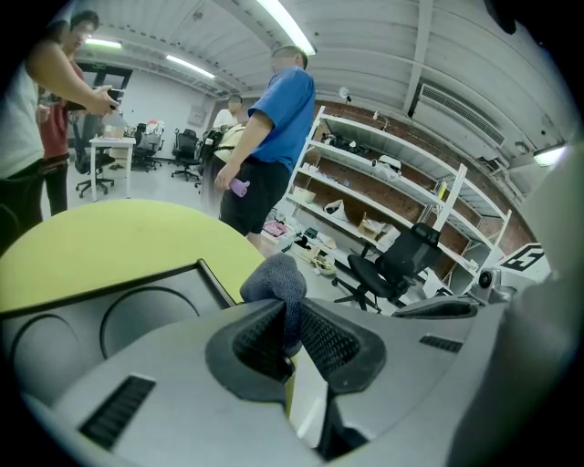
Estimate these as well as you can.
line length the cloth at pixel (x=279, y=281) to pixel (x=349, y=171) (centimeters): 268
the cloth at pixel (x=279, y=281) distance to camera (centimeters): 10
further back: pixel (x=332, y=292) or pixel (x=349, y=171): pixel (x=349, y=171)
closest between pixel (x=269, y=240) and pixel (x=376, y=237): pixel (x=269, y=240)
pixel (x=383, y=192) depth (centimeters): 206
